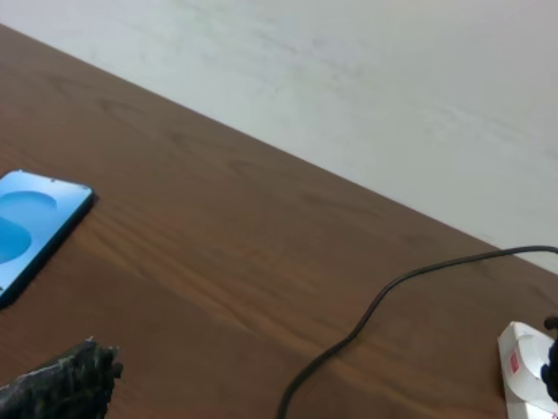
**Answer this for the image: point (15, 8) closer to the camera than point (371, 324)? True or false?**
False

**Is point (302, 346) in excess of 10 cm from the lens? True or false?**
True

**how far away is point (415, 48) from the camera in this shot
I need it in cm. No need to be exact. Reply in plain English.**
The distance from the camera to point (415, 48) is 54 cm.

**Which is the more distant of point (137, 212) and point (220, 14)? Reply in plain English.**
Measured from the camera, the farther of point (137, 212) and point (220, 14) is point (220, 14).

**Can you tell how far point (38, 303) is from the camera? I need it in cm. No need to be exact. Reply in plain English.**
Point (38, 303) lies at roughly 31 cm from the camera.

